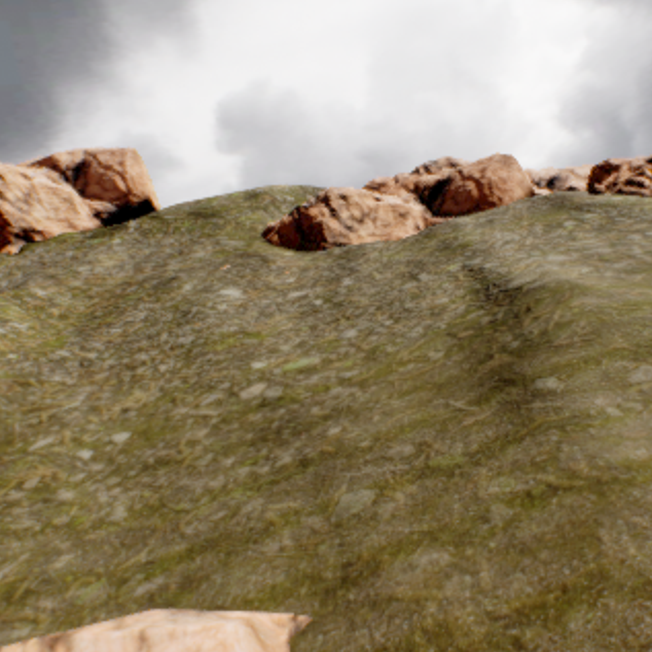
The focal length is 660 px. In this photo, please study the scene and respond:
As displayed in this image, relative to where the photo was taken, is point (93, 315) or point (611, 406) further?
point (93, 315)

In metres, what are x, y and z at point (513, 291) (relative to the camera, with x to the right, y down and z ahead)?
(8.43, -1.56, 28.52)

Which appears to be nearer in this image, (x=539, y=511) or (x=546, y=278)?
(x=539, y=511)

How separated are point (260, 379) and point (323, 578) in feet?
55.1

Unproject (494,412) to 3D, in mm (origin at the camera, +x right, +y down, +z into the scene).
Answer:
(4924, 2494, 18582)

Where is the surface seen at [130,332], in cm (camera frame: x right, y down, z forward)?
(-1189, 35, 4317)

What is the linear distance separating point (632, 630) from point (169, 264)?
5490 centimetres

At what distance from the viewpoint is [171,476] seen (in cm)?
2403

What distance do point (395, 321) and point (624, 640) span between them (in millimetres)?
23951

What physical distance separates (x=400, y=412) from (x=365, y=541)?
7.11 metres

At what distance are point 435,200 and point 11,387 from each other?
126ft

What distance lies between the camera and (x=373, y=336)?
104ft

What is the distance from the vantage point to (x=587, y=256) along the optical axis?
32.0 m

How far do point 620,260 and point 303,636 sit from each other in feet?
79.5

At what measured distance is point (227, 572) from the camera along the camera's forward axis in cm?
1652

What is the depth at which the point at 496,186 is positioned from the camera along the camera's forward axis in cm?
5512

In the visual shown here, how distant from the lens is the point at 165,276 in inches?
2189

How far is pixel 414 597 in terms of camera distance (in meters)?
12.3

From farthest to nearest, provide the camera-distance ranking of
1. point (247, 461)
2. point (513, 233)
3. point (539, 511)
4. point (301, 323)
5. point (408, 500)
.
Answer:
point (513, 233) → point (301, 323) → point (247, 461) → point (408, 500) → point (539, 511)

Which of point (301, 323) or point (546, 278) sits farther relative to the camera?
point (301, 323)

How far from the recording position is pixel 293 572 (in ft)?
50.2

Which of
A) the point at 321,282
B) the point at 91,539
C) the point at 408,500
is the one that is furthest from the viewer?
the point at 321,282

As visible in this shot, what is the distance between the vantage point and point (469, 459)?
54.7 ft
